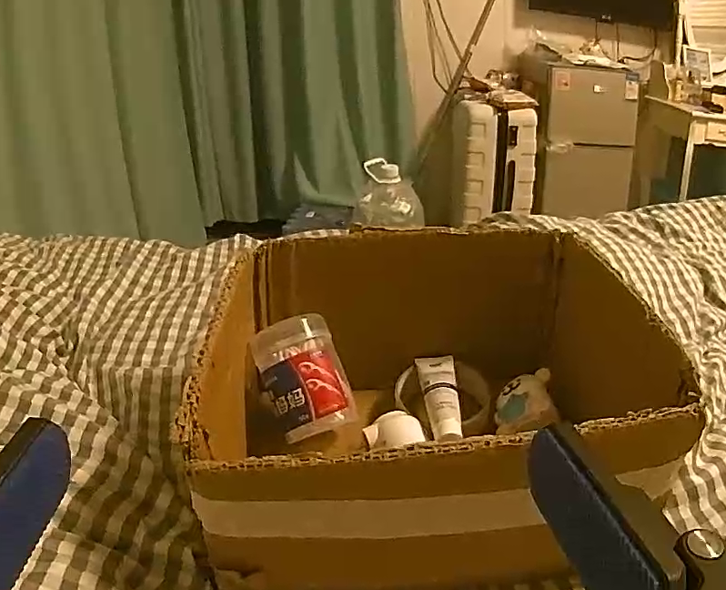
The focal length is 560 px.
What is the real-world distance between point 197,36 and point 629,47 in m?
1.891

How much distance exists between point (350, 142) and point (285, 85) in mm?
365

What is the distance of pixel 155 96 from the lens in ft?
5.979

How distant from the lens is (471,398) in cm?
44.3

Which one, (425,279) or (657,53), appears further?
(657,53)

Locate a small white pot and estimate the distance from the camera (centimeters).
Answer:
(395, 428), 39.4 centimeters

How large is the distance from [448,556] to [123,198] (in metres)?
1.524

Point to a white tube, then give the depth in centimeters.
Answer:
(440,396), 41.5 centimeters

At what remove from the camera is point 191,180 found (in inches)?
87.00

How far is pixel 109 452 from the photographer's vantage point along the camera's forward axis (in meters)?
0.336

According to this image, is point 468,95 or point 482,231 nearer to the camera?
point 482,231

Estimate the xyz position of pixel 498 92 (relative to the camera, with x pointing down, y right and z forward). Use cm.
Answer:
(-73.2, 51.0, 192.7)

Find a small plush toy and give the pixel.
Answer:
(522, 401)

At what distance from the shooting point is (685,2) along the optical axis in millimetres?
1961

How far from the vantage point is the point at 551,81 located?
1.860 metres

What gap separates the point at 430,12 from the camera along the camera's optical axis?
2095 mm

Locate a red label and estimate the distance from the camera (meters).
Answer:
(310, 374), 0.398 meters

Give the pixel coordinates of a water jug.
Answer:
[388, 194]

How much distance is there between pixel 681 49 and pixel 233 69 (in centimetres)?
199.8

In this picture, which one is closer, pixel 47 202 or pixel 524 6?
pixel 47 202

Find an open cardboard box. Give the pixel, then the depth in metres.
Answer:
(366,517), 0.249 metres

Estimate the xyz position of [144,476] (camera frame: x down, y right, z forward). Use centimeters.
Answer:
(12.2, -14.2, 33.7)

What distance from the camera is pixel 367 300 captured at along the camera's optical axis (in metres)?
0.456
